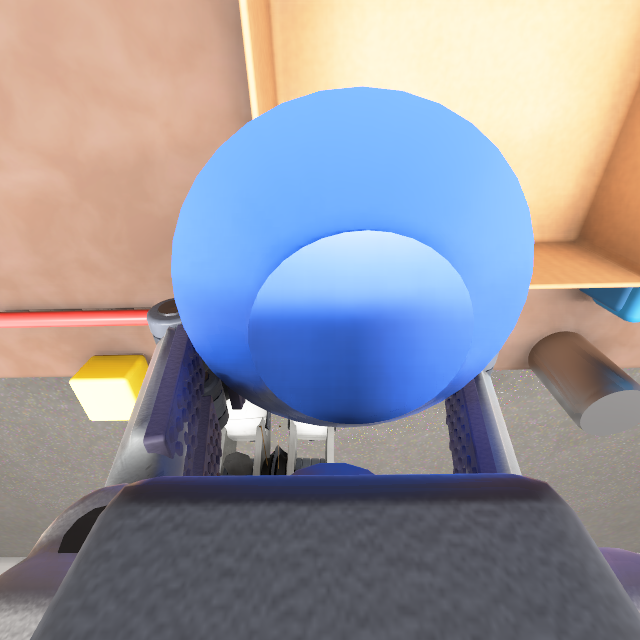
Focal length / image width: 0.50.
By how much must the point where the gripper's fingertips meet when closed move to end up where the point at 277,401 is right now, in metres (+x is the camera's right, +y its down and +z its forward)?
(-0.012, 0.020, -0.061)

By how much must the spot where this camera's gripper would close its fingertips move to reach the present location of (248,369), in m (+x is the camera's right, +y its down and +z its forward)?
(-0.017, 0.013, -0.068)

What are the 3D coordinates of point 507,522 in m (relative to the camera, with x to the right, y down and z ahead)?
(0.011, 0.012, 0.019)

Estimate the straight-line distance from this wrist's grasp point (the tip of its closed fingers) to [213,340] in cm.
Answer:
7.2

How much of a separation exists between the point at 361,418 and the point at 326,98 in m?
0.052

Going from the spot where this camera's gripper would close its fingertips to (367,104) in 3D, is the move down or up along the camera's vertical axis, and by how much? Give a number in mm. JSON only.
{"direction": "up", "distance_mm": 29}

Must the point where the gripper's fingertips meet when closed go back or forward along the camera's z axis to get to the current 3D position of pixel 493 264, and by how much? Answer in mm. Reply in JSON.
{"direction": "back", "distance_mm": 77}

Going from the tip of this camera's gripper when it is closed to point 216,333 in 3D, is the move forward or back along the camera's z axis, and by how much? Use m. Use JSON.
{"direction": "back", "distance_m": 0.070}

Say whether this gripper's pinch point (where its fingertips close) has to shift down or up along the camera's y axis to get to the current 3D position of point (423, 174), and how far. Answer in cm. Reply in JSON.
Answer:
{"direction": "up", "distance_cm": 1.9}

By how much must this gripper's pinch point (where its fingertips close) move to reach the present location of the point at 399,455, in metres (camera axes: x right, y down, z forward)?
(0.411, 0.708, 1.589)

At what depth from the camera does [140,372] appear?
1.160 ft

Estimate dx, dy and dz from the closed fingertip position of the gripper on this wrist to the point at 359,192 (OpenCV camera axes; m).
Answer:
(0.003, -0.016, -0.085)

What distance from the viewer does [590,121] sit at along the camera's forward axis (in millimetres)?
244

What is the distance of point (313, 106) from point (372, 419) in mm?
52

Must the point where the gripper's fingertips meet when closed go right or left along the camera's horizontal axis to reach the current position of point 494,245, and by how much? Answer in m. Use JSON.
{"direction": "right", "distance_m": 0.026}

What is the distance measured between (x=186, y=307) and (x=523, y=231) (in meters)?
0.064

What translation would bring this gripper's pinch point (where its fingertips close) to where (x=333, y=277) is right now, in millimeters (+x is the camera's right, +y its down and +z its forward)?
(-1, -3, -86)

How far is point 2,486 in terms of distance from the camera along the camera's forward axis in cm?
188.3

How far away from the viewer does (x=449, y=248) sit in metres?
0.051

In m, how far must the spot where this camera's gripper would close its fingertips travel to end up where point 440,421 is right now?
1.636
